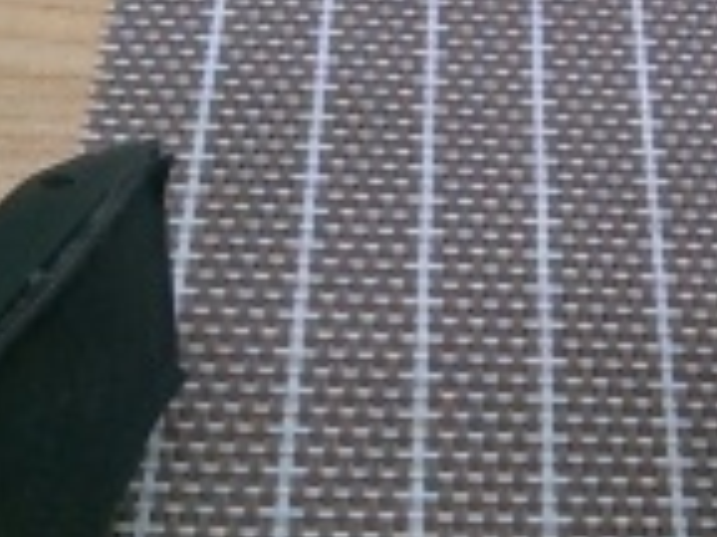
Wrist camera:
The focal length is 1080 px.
### The point at (181, 96) is less than 30 cm from camera, true? True or false?
True

### Which sits in front relative to the camera, the point at (241, 534) or the woven placemat at (674, 47)?
The point at (241, 534)

### how far is it the point at (609, 96) to the point at (181, 96)
(in centimeters) Roughly is fine.
5 cm

### the depth at the point at (654, 449)? (in centimeters) Roughly is fine.
11 cm

### Estimate the camera's range to the point at (480, 365). (in centimeters) Roughly is fine.
11 cm

### Let me know the depth of the point at (639, 37). (in centimeters) Roughly is fine.
13 cm

